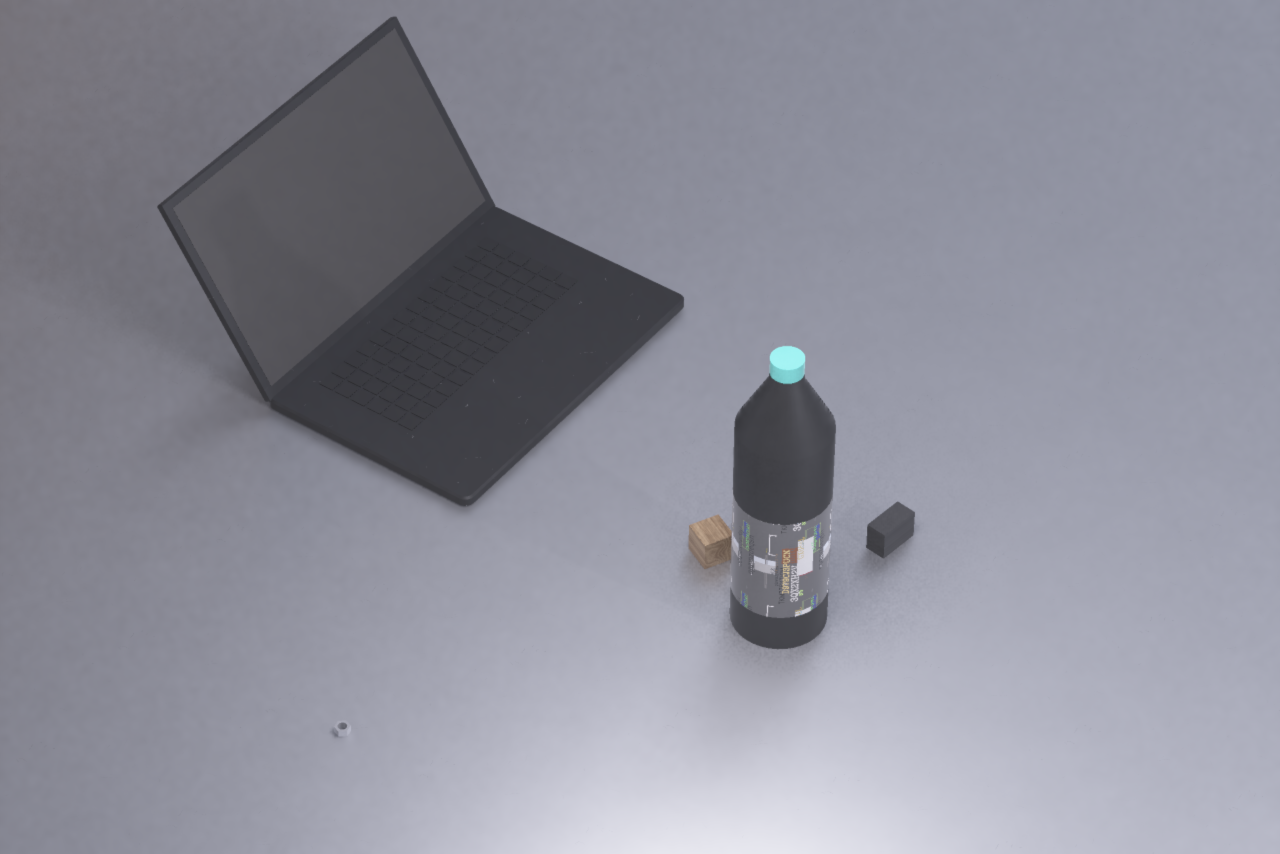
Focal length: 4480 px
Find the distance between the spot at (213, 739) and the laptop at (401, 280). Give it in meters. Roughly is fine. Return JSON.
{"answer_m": 0.6}
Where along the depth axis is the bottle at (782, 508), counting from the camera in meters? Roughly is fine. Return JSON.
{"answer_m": 3.9}
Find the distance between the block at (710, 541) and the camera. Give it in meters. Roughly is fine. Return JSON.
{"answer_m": 4.1}
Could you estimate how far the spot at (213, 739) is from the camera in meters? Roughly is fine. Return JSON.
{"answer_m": 3.9}
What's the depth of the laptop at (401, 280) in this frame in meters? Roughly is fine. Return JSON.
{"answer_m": 4.3}
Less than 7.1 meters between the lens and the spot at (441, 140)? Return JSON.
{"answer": true}
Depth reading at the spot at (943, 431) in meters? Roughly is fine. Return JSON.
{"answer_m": 4.2}
